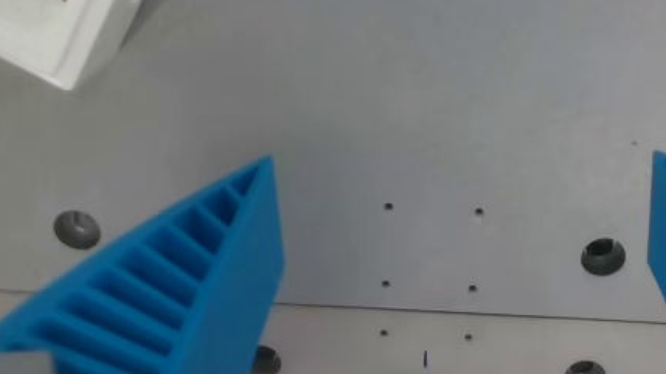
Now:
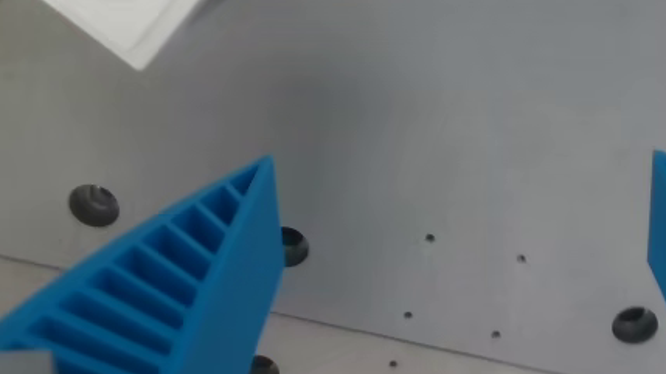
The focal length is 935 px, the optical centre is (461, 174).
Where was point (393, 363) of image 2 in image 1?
[384, 333]
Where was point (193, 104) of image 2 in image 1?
[143, 119]
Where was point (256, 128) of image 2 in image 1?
[206, 130]
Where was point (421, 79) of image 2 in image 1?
[345, 57]
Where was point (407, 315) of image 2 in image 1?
[385, 284]
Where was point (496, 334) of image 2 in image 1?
[472, 288]
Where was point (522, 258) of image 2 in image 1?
[479, 211]
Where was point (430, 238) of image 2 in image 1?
[389, 206]
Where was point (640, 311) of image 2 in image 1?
[608, 243]
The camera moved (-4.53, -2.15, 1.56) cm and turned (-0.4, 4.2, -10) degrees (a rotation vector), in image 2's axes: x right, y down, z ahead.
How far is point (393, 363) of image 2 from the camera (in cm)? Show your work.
In image 1: (384, 333)
Lens distortion: small
Corrected for the turn = (384, 333) rotated by (0.4, -4.2, 10) degrees = (289, 306)
Disparity in x = 289 - 393 = -104 px
Pixels from centre = 289 - 461 = -172 px
Depth = (focal length * move right - pixels from centre * move ahead) / disparity = (935 * (-4.53) - (-172) * 1.56) / (-104) = (-4235.55 - (-268.32)) / (-104) = -3967.23 / (-104) = 38.1 cm
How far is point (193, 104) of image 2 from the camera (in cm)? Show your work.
In image 1: (143, 119)
Lens distortion: small
Corrected for the turn = (143, 119) rotated by (0.4, -4.2, 10) degrees = (80, 49)
Disparity in x = 80 - 193 = -113 px
Pixels from centre = 80 - 461 = -381 px
Depth = (focal length * move right - pixels from centre * move ahead) / disparity = (935 * (-4.53) - (-381) * 1.56) / (-113) = (-4235.55 - (-594.36)) / (-113) = -3641.19 / (-113) = 32.2 cm
